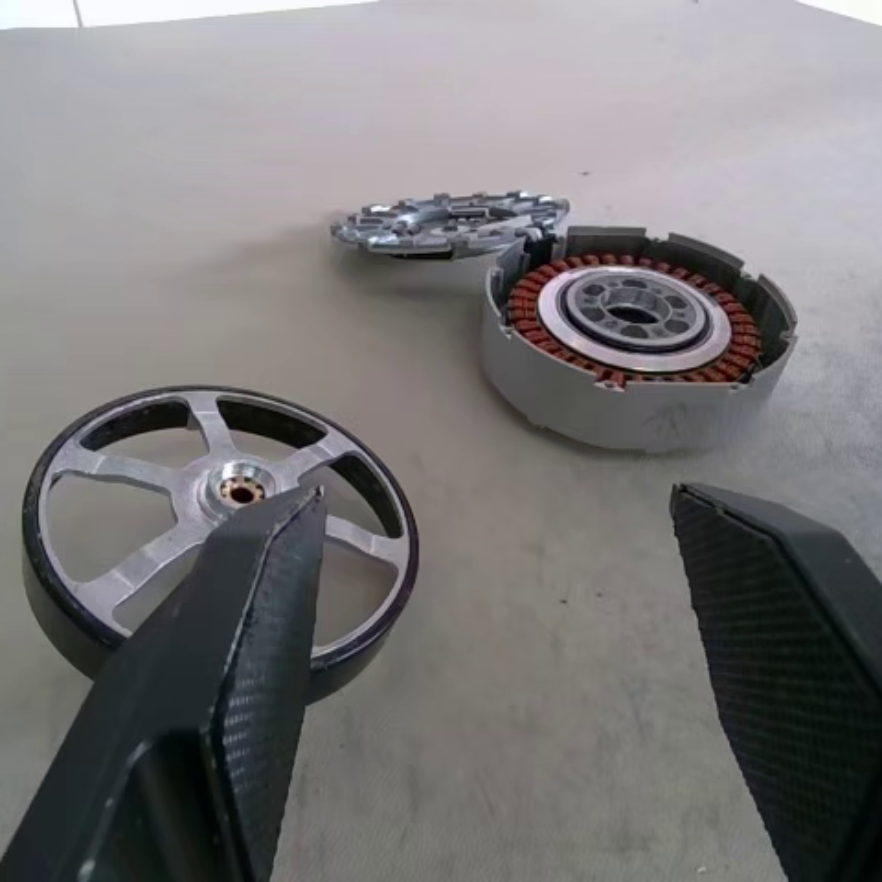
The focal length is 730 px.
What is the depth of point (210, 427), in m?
0.166
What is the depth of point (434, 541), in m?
0.183
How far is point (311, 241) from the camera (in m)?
0.294
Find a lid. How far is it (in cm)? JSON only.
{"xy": [441, 228], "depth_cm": 27.2}
